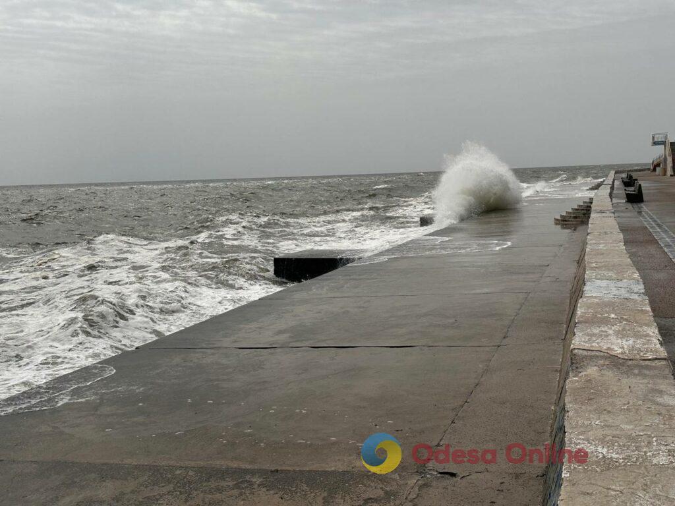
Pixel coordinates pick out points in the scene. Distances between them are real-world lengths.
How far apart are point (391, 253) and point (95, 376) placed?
4.91m

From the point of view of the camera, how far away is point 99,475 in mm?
2348

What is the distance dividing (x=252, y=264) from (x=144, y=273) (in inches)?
64.9

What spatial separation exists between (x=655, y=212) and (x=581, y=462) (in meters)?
11.5

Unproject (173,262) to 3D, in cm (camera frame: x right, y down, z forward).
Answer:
(-289, 17, 1167)

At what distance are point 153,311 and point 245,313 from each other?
7.64 ft

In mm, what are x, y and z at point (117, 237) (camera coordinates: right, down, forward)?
(-5785, -406, 17359)

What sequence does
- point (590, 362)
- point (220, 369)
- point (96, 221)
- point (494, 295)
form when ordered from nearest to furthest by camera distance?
point (590, 362) → point (220, 369) → point (494, 295) → point (96, 221)

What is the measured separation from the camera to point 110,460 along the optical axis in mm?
2480

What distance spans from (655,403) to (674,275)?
4012 mm

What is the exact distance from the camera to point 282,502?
2.05 meters

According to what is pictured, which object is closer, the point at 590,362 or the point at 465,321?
the point at 590,362

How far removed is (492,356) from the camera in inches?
134

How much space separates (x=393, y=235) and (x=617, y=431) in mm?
12328

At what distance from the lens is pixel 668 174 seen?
33.9m

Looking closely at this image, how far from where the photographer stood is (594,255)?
4.40m

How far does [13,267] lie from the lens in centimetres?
1269

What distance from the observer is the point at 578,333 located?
7.85ft

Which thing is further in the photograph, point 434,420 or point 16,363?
point 16,363

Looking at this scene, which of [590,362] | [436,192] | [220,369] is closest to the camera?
[590,362]

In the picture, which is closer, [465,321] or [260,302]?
[465,321]

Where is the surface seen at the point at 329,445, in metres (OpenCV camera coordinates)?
(-0.03, 0.72, 2.46)

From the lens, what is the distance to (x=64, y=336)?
19.6 ft
